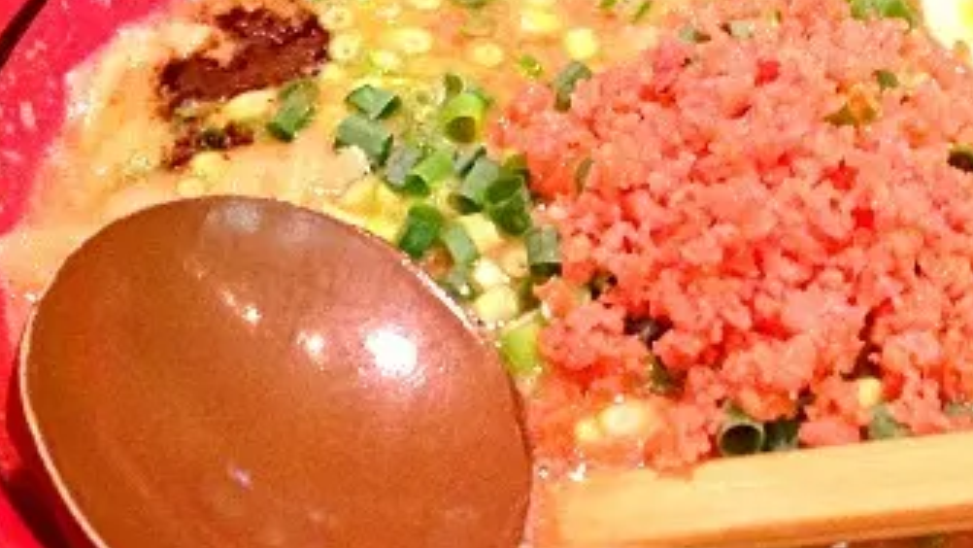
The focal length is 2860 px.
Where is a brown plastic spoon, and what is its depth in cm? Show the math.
Position in the image: (269, 409)
Edge pixels: (30, 322), (525, 502)
Size in pixels = √((525 − 30)² + (502 − 322)²) = 527 px
Physical size ≈ 5.9 cm
Distance = focal length × physical size / size in pixels = 2860 × 5.9 / 527 = 32.0 cm
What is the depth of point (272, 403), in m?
0.319
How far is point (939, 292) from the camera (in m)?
0.338
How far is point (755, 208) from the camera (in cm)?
34.1
